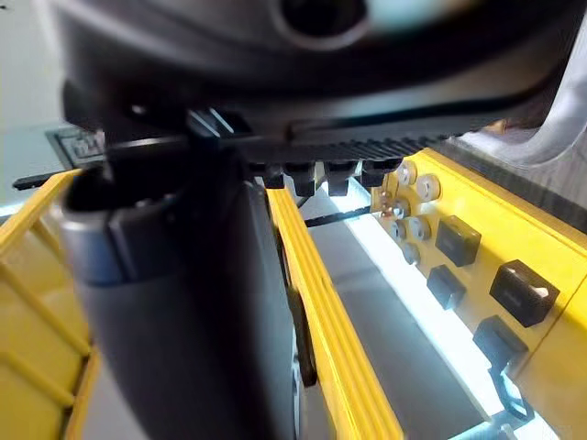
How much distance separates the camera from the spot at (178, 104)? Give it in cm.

5.3 cm

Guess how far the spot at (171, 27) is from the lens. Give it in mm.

44 mm

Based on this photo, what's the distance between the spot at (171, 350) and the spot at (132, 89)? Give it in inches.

1.9 in

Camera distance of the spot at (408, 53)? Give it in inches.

1.8 in

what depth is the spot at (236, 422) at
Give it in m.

0.066 m

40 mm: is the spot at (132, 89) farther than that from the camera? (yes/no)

yes

